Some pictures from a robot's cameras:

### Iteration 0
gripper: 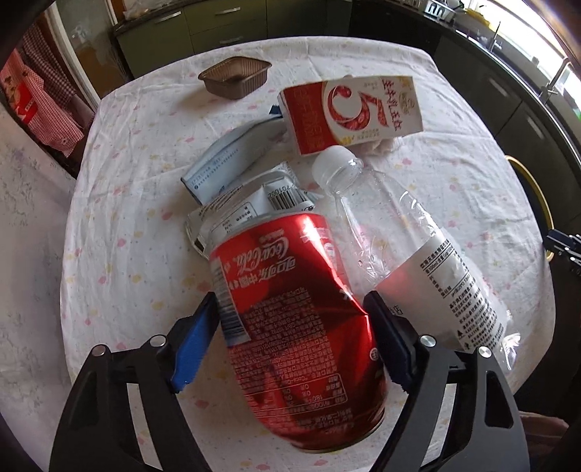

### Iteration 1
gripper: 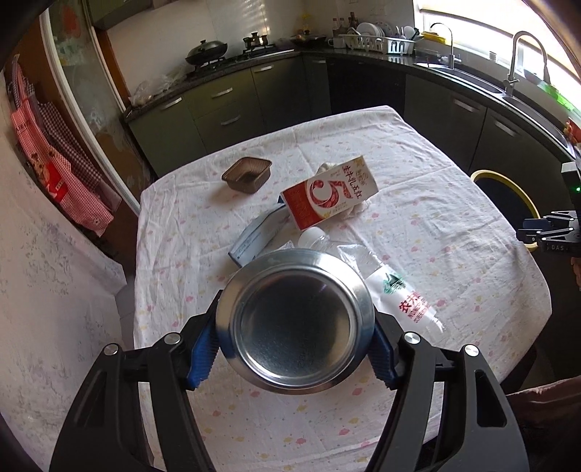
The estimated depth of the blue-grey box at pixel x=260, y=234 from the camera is 270mm.
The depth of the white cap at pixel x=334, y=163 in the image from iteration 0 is 137mm.
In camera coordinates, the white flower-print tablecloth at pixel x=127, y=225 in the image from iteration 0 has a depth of 157mm.
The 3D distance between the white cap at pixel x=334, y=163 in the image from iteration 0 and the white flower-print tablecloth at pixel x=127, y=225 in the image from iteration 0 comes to 175mm.
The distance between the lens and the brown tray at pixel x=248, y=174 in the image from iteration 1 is 359mm.
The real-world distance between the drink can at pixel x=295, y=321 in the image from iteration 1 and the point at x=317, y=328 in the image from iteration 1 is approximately 9mm.
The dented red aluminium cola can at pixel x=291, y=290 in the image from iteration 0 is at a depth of 85mm.
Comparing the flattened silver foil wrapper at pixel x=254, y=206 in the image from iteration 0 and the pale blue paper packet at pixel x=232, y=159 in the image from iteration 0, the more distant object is the pale blue paper packet.
